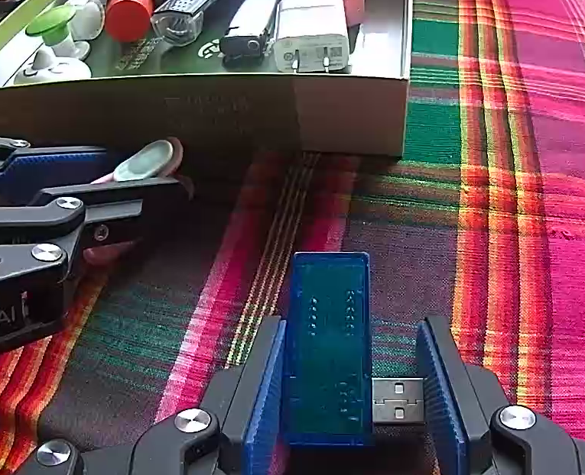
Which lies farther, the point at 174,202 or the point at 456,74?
the point at 456,74

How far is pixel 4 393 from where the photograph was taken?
0.131 meters

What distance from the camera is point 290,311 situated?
0.125 m

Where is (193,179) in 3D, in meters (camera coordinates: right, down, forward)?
(-0.038, -0.022, 0.176)

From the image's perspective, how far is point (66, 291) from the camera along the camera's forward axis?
0.319 feet

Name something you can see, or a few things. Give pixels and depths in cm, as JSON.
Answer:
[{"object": "blue USB adapter", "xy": [330, 350], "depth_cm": 11.7}]

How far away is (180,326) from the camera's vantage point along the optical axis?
0.462ft

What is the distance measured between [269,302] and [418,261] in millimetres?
48

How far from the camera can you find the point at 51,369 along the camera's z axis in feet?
0.446

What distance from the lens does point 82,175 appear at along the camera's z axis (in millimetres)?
154

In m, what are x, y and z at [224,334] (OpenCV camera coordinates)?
(-0.020, 0.029, 0.137)

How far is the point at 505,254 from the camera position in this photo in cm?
13.9

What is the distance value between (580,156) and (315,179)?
0.106m

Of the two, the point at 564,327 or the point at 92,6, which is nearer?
the point at 564,327

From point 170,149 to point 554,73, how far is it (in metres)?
0.178

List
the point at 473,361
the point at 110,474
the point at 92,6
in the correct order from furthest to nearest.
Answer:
1. the point at 92,6
2. the point at 473,361
3. the point at 110,474

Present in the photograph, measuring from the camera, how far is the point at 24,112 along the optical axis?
185mm
